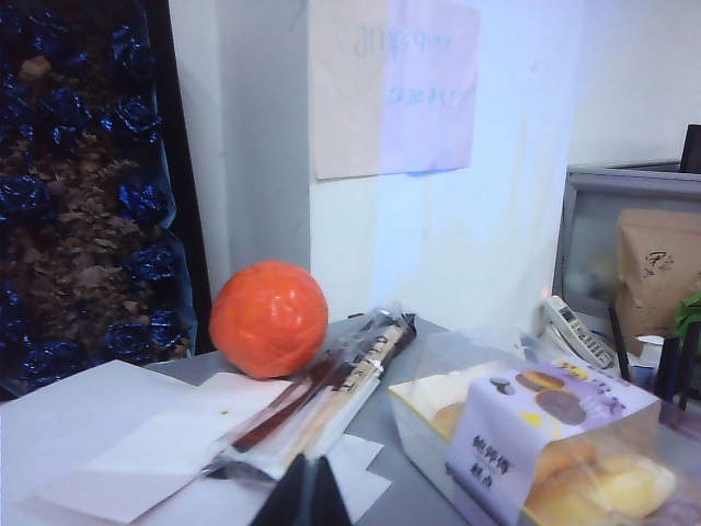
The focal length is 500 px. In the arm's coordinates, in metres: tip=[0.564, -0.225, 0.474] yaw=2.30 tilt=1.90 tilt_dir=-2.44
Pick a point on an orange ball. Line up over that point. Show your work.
Orange ball: at (268, 318)
Spot straight below the gripper: below the image
Gap right in the image ≈ -0.047 m
Gap up in the image ≈ 0.204 m
Image right, in the arm's axes = (cos(yaw), sin(yaw)) = (cos(2.30), sin(2.30)) = (-0.666, 0.746)
Image up, in the arm's axes = (-sin(yaw), cos(yaw)) = (-0.746, -0.666)
Move = gap right × image right + gap up × image up = -0.047 × (-0.666, 0.746) + 0.204 × (-0.746, -0.666) = (-0.121, -0.171) m
Target = tip + move = (0.564, -0.225) + (-0.121, -0.171) = (0.443, -0.396) m
Length of the move = √((-0.121)² + (-0.171)²) = 0.209 m
Lined up before the move (within 0.02 m)? 0.209 ≥ 0.02, so no
